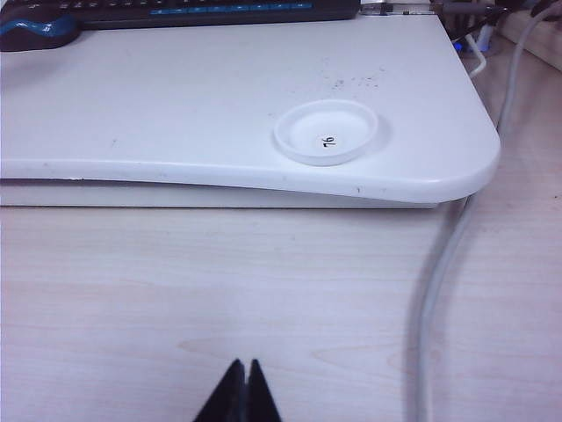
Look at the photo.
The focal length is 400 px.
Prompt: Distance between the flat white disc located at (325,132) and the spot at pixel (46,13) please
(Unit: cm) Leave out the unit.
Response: 36.0

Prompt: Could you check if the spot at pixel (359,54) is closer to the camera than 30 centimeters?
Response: nope

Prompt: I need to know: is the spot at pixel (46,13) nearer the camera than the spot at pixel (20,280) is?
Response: nope

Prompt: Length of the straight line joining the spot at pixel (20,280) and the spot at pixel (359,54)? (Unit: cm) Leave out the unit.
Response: 32.4

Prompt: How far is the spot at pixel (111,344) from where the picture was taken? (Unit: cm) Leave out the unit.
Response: 23.5

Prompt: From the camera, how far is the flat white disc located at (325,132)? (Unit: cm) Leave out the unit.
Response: 26.9

